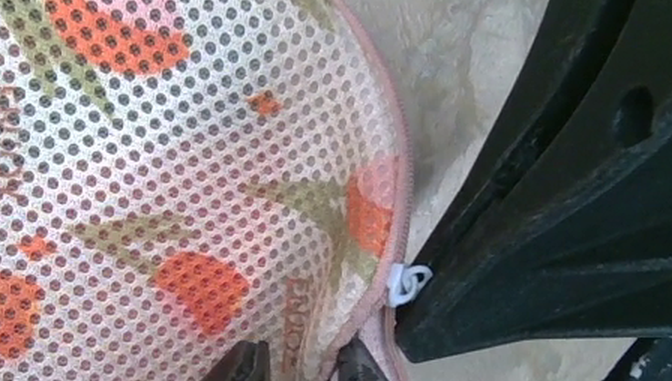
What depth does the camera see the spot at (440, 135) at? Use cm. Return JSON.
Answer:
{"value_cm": 20.9}
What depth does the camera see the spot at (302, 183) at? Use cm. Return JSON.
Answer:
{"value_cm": 14.0}
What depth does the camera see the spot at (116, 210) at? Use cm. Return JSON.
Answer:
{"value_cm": 13.4}
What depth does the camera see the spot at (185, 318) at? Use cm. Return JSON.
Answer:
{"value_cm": 14.0}
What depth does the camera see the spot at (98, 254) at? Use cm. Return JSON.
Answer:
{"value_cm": 13.4}
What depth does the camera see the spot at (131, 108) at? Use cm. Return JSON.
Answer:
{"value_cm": 13.2}
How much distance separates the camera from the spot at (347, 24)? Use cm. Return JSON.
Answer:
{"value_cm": 13.6}
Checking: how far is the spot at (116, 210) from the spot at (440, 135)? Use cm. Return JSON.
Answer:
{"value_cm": 11.1}
